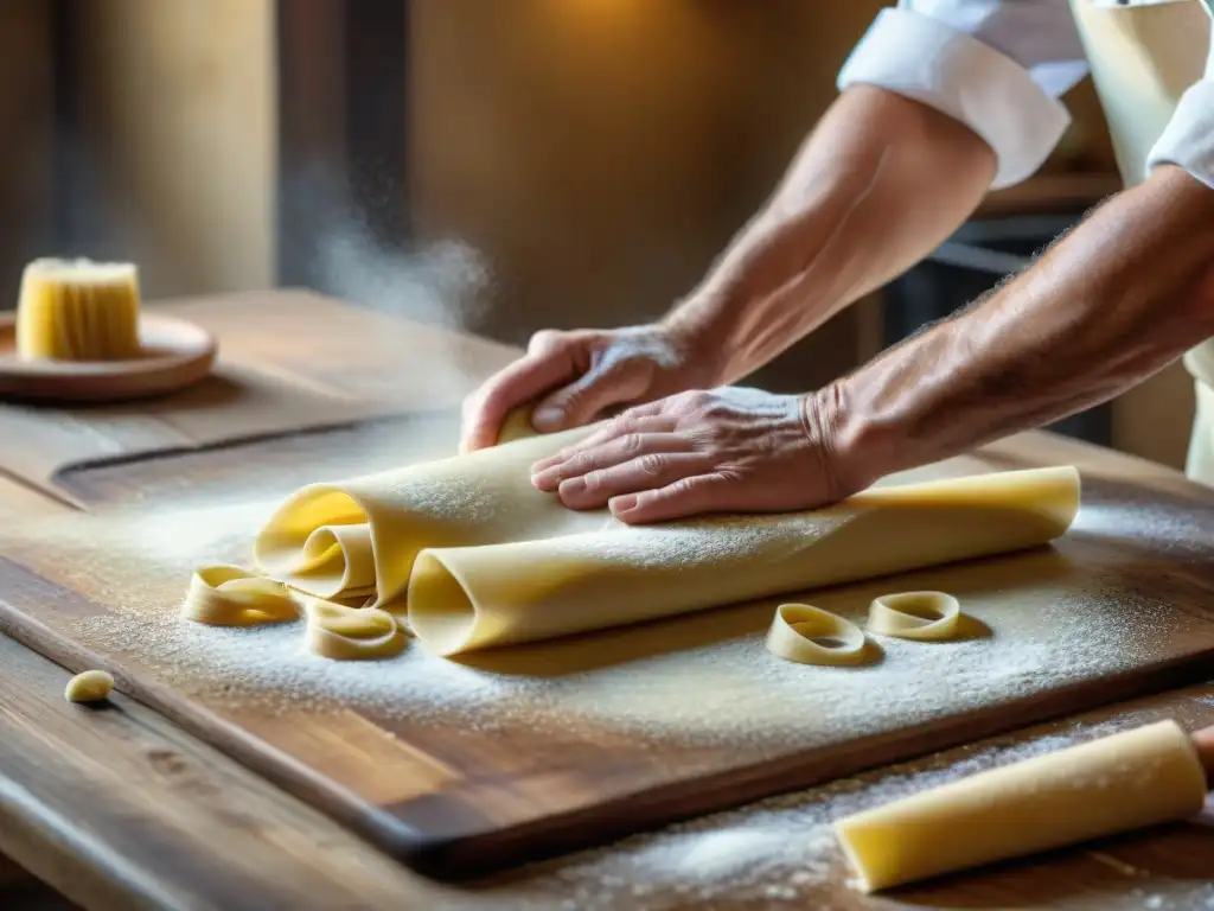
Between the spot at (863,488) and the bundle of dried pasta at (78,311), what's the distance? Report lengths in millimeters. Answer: 660 mm.
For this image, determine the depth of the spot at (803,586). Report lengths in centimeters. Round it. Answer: 157 cm.
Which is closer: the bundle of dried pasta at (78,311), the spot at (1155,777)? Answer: The spot at (1155,777).
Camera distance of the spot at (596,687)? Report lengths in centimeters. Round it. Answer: 143 cm.
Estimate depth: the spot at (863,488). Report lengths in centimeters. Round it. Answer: 163 cm.
